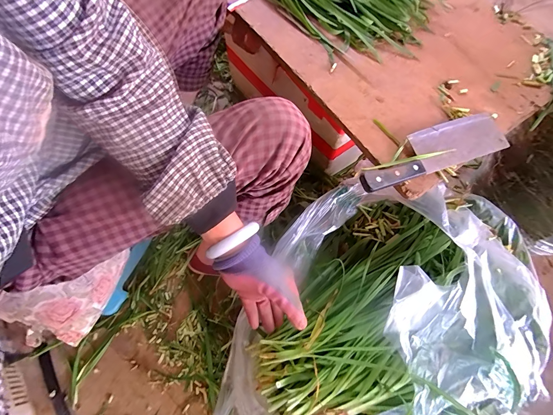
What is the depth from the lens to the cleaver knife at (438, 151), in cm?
43.3
